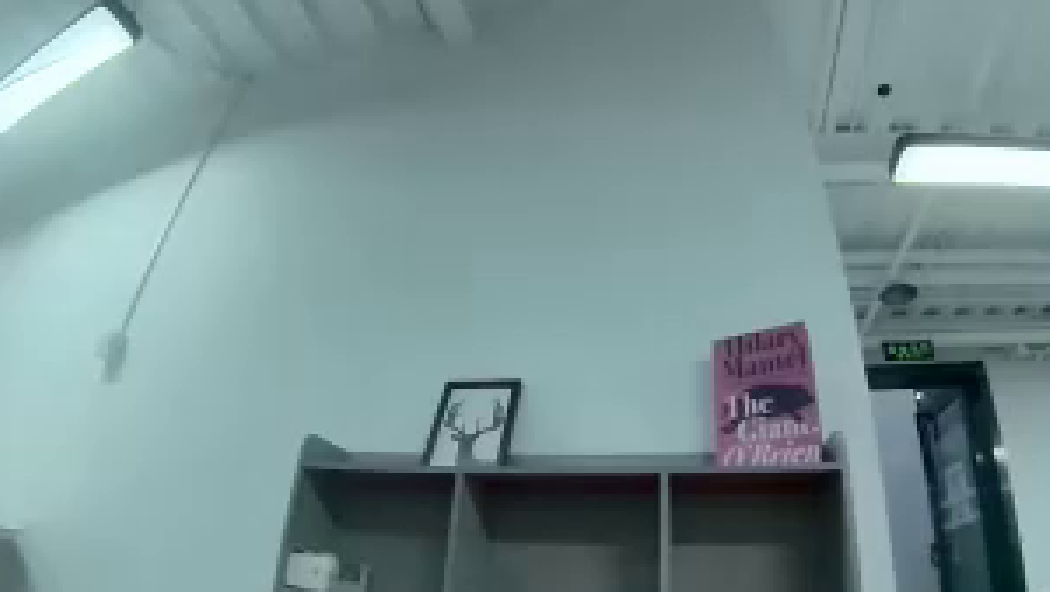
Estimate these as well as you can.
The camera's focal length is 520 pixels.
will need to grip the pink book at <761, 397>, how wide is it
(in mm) It's about 159 mm across.
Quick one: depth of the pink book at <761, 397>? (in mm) About 795 mm.
